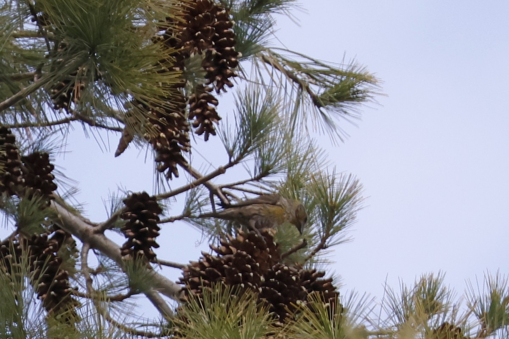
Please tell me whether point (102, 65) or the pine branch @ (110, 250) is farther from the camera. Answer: The pine branch @ (110, 250).
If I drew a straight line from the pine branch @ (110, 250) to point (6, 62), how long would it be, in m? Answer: 0.347 meters.
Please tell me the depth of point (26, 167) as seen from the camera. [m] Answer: 1.269 meters.
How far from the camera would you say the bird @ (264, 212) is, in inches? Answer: 51.8 inches.
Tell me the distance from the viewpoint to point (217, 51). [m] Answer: 1.244 meters.
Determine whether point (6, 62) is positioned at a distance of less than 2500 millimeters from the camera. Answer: Yes.
